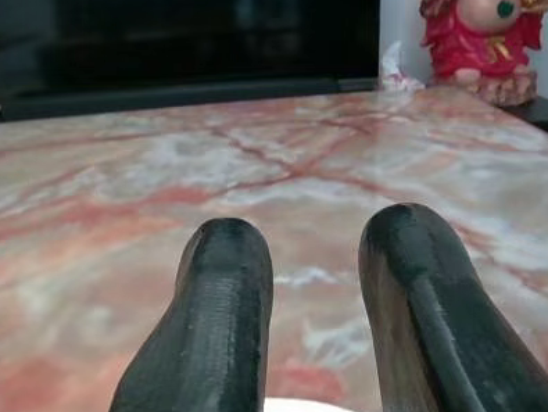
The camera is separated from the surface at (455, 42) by 135.8 centimetres.
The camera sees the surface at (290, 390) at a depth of 28.0 centimetres.
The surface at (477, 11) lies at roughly 131.4 centimetres from the camera.
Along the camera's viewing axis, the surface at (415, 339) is 6.9 centimetres out.
